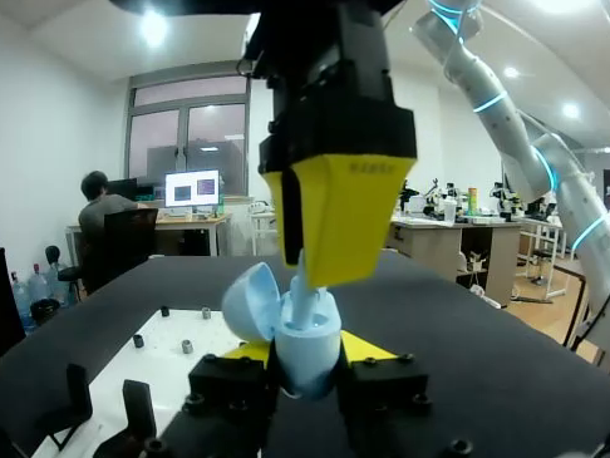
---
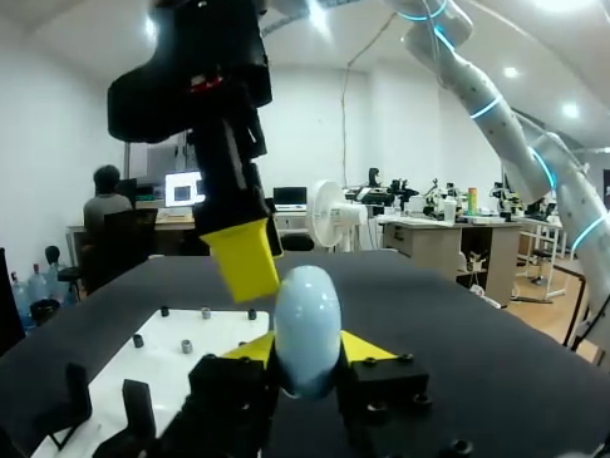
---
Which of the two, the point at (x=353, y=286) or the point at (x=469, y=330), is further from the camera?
the point at (x=353, y=286)
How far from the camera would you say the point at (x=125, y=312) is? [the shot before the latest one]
about 31 cm
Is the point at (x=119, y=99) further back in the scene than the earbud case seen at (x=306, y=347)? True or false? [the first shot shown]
true
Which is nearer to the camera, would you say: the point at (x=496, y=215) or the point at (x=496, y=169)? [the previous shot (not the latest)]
the point at (x=496, y=215)
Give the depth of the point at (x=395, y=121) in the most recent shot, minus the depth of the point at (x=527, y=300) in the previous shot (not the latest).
98 cm
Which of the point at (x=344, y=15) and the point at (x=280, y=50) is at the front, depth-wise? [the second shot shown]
the point at (x=344, y=15)
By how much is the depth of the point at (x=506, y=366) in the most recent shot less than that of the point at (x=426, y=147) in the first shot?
253 cm
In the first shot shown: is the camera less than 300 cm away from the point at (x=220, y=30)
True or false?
true
